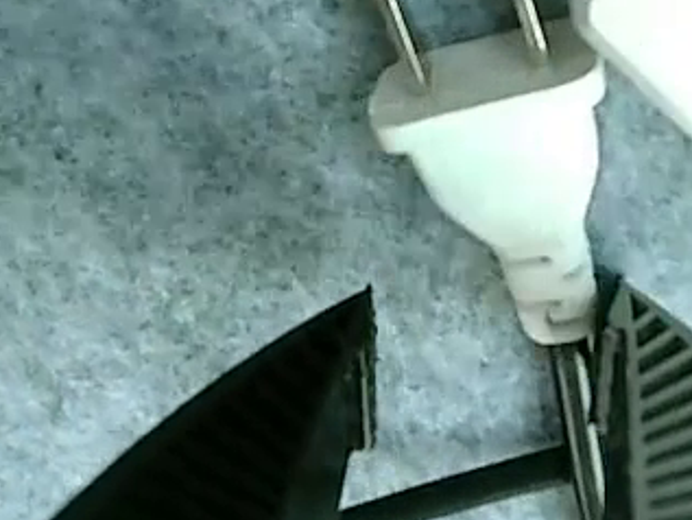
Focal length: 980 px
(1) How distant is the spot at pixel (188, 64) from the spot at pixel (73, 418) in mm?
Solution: 69
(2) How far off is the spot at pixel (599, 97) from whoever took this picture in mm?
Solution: 96
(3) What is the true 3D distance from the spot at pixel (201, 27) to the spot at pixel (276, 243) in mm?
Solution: 30
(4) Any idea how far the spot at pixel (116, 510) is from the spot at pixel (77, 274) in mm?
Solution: 52
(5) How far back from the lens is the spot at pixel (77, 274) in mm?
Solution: 138
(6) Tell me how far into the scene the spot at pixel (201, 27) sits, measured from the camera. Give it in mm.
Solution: 109
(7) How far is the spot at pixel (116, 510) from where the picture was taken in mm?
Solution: 93
